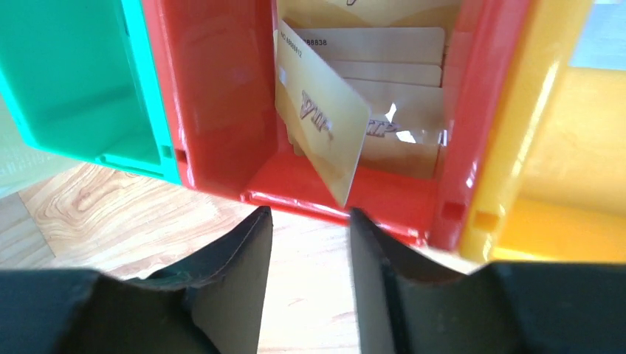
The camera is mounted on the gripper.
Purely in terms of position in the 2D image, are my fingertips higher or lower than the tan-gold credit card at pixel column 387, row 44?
lower
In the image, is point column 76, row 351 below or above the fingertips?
below
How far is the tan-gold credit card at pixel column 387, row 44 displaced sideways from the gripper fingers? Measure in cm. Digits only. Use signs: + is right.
4.3
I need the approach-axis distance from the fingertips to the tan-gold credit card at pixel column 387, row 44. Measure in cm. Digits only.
6.3
